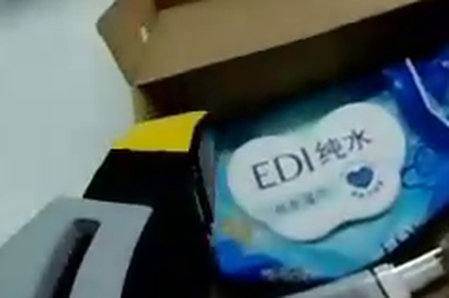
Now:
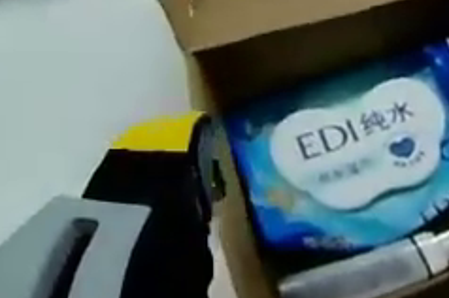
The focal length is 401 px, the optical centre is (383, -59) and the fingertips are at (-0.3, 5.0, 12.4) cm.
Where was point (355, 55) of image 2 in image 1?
[311, 79]
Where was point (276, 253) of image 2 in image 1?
[234, 285]
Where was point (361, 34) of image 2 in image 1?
[319, 54]
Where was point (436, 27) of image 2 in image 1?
[396, 47]
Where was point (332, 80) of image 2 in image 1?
[287, 106]
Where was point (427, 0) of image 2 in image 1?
[390, 17]
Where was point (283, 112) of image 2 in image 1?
[239, 139]
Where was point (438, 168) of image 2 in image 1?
[398, 198]
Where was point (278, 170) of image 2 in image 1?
[234, 200]
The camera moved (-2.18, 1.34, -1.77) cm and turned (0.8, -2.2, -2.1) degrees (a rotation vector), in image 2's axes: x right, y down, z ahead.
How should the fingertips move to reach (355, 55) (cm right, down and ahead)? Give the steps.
Same point in image 1: (311, 79)
Lens distortion: too large to triangulate
Depth by eye ~ 25.2 cm
Right of the camera ~ -1.8 cm
Down from the camera ~ 7.4 cm
From the fingertips = (right, down, depth) - fingertips = (-1.8, 7.4, 25.2) - (-0.3, 5.0, 12.4) = (-1.5, 2.4, 12.8) cm
Is that point where the fingertips would close? no
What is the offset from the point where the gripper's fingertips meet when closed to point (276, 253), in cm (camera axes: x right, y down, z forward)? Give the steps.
Same point in image 1: (234, 285)
Lens distortion: too large to triangulate
Depth by eye ~ 15.5 cm
Right of the camera ~ -5.5 cm
Down from the camera ~ 16.2 cm
From the fingertips = (right, down, depth) - fingertips = (-5.5, 16.2, 15.5) - (-0.3, 5.0, 12.4) = (-5.2, 11.2, 3.1) cm
Is that point where the fingertips would close? no
